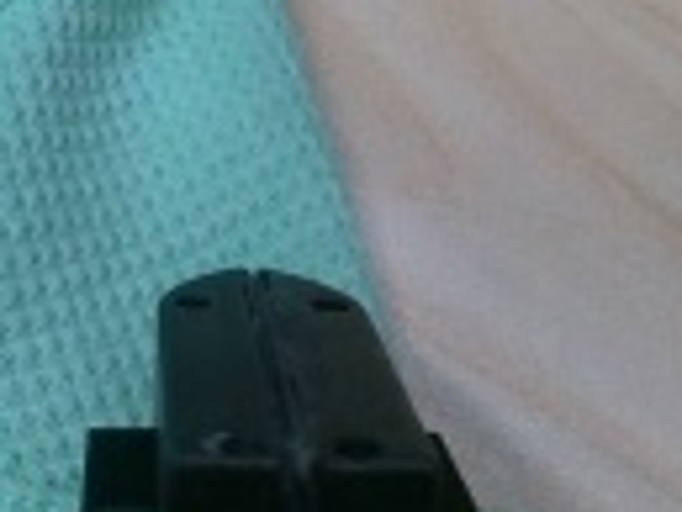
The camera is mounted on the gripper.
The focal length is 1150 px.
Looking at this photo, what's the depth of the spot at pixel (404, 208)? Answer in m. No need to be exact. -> ~0.13 m.
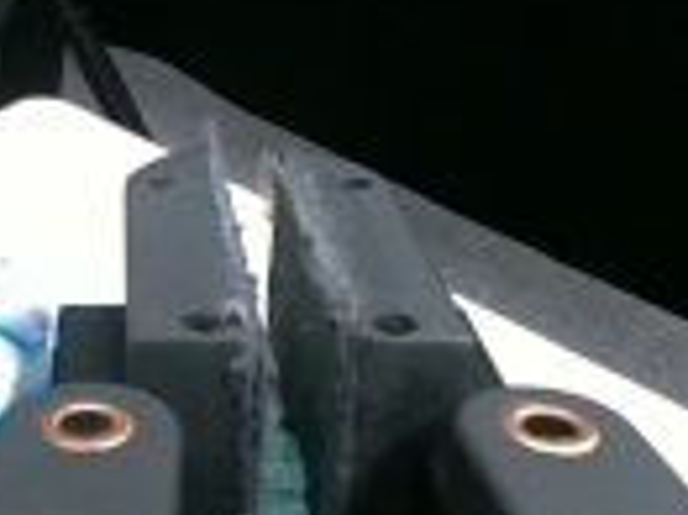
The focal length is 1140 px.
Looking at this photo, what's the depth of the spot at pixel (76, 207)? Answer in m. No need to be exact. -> ~0.63 m.
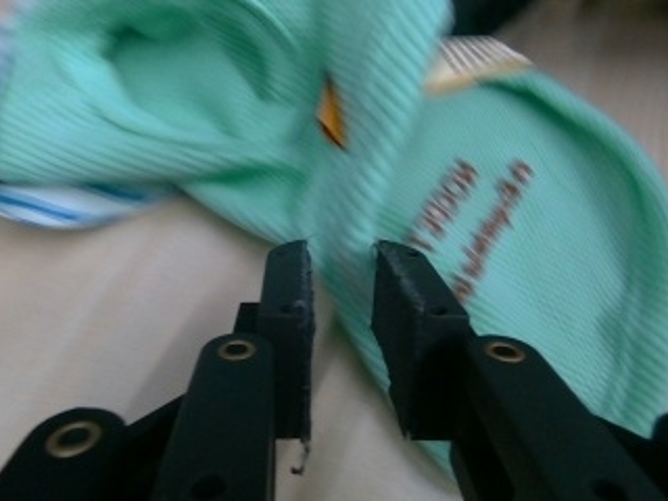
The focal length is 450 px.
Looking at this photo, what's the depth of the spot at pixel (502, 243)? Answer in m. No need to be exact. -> ~0.15 m.
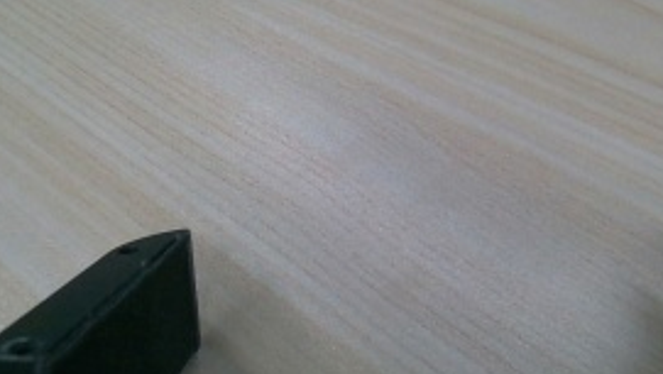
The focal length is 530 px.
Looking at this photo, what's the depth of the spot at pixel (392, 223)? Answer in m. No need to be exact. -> ~0.11 m.
